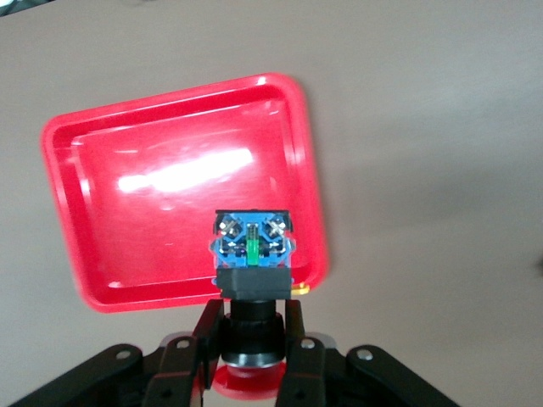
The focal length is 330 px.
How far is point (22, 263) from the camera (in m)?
0.473
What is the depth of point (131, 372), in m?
0.105
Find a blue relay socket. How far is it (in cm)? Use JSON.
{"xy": [253, 239], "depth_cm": 13.4}
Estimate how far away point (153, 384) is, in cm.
8.9
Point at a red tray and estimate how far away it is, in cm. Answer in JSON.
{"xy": [142, 170], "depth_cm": 43.2}
